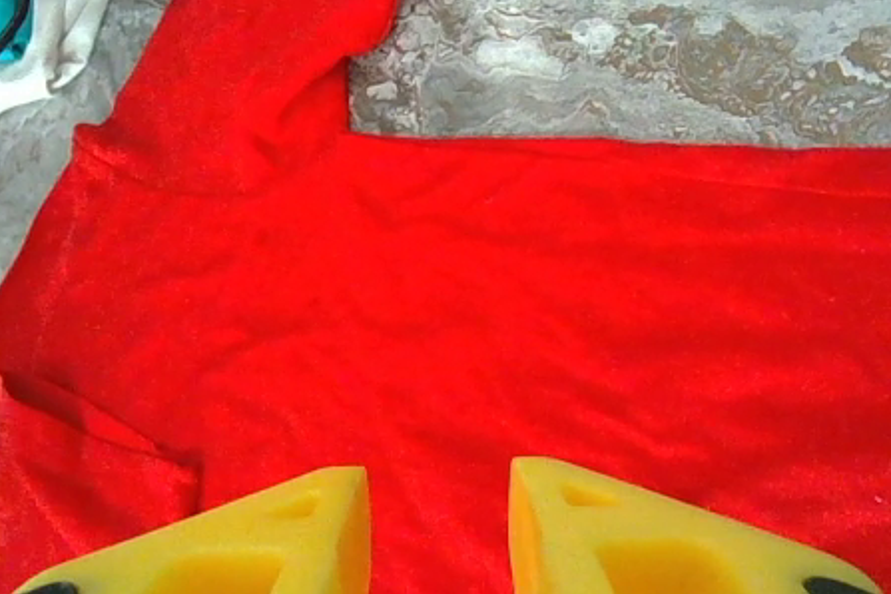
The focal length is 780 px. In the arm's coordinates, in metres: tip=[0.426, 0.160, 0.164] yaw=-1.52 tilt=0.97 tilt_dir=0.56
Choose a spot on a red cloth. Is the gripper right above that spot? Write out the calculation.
Red cloth: at (808, 343)
Going straight down, the gripper lands at: (756, 494)
Gap right in the image ≈ 0.020 m
Gap up in the image ≈ 0.036 m
Image right, in the arm's axes = (cos(yaw), sin(yaw)) = (cos(-1.52), sin(-1.52)) = (0.051, -0.999)
Image up, in the arm's axes = (-sin(yaw), cos(yaw)) = (0.999, 0.051)
Move = gap right × image right + gap up × image up = 0.020 × (0.051, -0.999) + 0.036 × (0.999, 0.051) = (0.037, -0.018) m
Target = tip + move = (0.426, 0.160) + (0.037, -0.018) = (0.463, 0.142) m
Length of the move = √(0.037² + (-0.018)²) = 0.041 m
Lined up (within 0.02 m)? 0.041 ≥ 0.02, so no
